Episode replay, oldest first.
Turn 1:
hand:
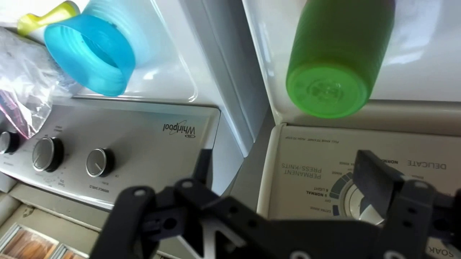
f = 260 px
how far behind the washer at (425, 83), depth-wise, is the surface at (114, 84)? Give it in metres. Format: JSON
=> {"result_m": 0.145}
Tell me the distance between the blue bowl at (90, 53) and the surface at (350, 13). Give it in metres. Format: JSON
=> {"result_m": 0.381}
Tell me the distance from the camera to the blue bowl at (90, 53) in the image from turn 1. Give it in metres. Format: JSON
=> {"result_m": 0.412}
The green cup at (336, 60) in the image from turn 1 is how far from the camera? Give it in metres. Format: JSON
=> {"result_m": 0.166}
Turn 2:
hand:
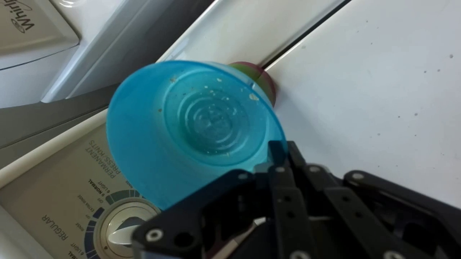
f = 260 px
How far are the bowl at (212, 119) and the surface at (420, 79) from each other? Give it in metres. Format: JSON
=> {"result_m": 0.198}
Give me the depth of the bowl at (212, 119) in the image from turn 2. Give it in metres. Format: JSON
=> {"result_m": 0.197}
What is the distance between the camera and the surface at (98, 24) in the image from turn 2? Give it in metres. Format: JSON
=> {"result_m": 0.323}
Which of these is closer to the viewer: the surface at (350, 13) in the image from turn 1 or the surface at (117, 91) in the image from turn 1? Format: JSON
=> {"result": "surface at (350, 13) in the image from turn 1"}
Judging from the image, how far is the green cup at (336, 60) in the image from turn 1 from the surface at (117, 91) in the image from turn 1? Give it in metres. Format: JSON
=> {"result_m": 0.333}
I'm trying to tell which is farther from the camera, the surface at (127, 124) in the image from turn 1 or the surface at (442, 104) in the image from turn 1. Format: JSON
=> {"result": "surface at (127, 124) in the image from turn 1"}
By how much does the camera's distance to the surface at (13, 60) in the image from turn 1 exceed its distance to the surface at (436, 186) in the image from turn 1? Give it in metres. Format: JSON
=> {"result_m": 0.199}
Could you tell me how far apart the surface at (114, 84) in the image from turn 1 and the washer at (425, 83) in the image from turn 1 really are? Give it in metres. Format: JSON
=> {"result_m": 0.404}
